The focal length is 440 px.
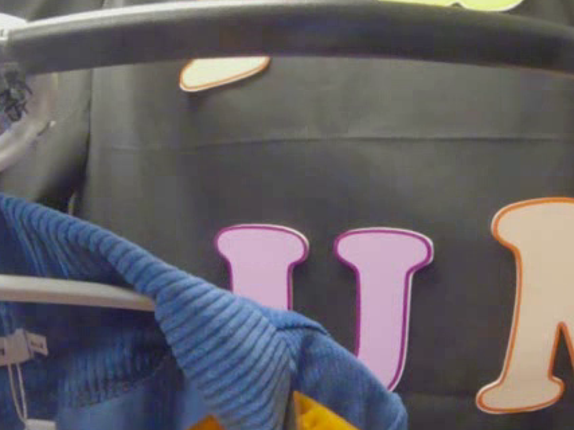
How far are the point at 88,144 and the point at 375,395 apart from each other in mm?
764

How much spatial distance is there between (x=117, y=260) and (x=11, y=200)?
1.62 inches

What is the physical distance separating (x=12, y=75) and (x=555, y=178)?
0.535m

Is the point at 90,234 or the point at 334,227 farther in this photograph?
the point at 334,227

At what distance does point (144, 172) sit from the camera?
0.708m

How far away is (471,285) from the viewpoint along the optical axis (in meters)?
0.485

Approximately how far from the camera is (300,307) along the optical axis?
1.909ft

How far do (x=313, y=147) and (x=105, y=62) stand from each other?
0.495m

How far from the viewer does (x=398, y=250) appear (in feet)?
1.683

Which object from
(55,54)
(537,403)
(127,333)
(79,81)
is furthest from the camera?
(79,81)

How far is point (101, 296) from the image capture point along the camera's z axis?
0.124 m

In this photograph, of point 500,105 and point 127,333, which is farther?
point 500,105

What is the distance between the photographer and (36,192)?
2.172ft

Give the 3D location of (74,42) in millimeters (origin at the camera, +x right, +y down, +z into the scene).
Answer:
(-56, -52, 95)

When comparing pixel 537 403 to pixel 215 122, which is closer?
pixel 537 403

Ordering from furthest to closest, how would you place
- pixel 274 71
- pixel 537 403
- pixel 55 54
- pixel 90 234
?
pixel 274 71 → pixel 537 403 → pixel 90 234 → pixel 55 54

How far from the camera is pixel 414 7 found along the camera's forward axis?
9.5cm

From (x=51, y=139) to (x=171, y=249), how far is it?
0.340 meters

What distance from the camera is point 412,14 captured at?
9.5 centimetres

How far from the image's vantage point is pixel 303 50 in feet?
0.334

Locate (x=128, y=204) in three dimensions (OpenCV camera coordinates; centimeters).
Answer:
(-27.9, -2.1, 71.8)

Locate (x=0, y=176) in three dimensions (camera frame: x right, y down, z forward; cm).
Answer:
(-49.5, -7.7, 61.8)
